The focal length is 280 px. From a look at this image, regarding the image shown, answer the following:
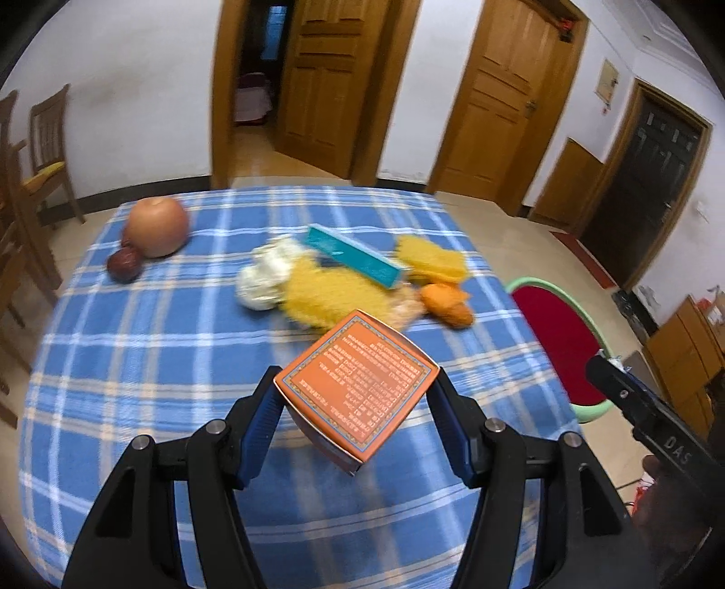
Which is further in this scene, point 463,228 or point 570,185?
point 570,185

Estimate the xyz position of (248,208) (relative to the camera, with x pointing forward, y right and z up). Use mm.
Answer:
(336, -148, 122)

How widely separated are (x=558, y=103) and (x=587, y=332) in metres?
2.102

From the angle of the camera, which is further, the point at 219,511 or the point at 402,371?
the point at 402,371

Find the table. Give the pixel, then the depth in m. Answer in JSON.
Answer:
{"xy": [136, 363], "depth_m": 0.169}

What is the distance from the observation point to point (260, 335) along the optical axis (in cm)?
21.6

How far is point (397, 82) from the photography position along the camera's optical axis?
1.134m

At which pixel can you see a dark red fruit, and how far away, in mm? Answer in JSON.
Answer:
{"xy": [125, 265], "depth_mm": 206}

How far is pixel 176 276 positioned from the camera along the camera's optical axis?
23.7cm

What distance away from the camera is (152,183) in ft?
3.870

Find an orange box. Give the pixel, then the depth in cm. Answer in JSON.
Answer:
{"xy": [358, 385], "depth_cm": 9.4}

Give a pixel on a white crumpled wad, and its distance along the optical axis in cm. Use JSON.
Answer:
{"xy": [265, 279], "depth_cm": 20.2}

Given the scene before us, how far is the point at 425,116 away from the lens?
4.345 feet

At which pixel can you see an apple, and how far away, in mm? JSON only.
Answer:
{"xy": [157, 227], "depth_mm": 219}

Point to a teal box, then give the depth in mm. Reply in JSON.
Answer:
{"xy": [354, 256], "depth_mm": 221}

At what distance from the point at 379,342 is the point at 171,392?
0.165 metres

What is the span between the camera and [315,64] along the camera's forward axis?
1.373m

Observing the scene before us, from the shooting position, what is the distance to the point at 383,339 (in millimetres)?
107

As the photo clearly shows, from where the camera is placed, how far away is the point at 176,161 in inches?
45.37

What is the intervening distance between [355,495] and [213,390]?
0.400 feet

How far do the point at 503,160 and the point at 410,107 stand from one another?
3.503ft

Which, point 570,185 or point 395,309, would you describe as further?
point 570,185

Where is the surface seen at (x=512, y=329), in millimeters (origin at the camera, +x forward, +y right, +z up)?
(274, 170, -32)
